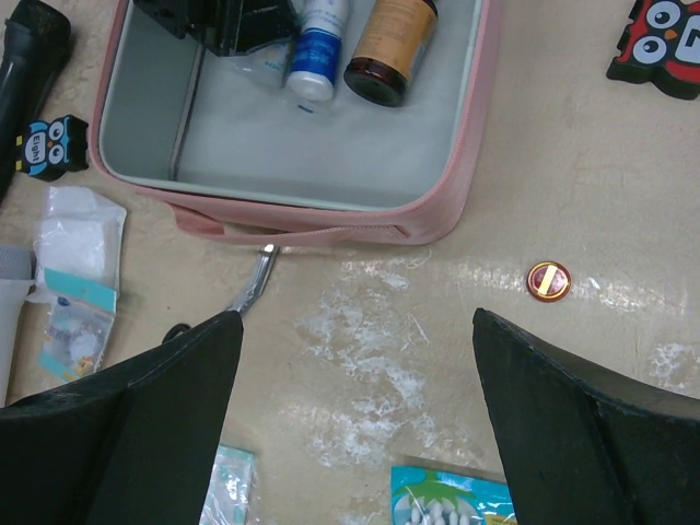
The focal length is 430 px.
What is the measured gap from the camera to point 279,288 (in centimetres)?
33.0

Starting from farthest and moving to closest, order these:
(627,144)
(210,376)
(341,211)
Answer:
(627,144) → (341,211) → (210,376)

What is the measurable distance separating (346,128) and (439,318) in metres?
0.156

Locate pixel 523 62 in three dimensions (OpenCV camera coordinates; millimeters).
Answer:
(114, -144, 296)

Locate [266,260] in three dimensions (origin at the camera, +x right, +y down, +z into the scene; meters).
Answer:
(-0.071, -0.007, 0.333)

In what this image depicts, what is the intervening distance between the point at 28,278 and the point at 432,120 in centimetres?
38.2

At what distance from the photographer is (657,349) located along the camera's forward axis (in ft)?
0.835

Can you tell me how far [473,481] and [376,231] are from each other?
0.544 ft

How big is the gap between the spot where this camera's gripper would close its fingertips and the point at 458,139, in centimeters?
11.9

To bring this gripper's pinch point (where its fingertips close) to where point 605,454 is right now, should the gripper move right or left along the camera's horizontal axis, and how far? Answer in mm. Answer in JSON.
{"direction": "right", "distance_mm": 42}

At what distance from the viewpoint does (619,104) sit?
0.276 m

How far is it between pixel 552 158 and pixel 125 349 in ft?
1.204

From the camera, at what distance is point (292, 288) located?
32.7cm

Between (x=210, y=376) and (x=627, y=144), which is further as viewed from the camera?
(x=627, y=144)

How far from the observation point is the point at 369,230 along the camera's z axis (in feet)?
0.828

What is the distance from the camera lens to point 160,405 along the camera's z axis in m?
0.090

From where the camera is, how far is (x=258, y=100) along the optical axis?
347 millimetres

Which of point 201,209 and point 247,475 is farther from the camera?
point 247,475

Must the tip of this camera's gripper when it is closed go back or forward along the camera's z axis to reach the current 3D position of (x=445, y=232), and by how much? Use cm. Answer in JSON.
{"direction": "forward", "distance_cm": 13.9}

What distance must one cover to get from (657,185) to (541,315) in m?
0.107

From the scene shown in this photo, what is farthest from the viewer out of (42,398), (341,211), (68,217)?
(68,217)

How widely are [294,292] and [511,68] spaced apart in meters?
0.223

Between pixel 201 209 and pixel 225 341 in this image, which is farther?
pixel 201 209

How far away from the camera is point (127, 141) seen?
31.3 cm

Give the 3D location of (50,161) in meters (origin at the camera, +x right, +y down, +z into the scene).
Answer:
(-0.283, -0.099, 0.391)

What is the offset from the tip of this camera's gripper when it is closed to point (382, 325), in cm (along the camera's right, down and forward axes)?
(1.8, 2.2, 15.5)

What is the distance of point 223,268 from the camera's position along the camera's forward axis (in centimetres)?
34.6
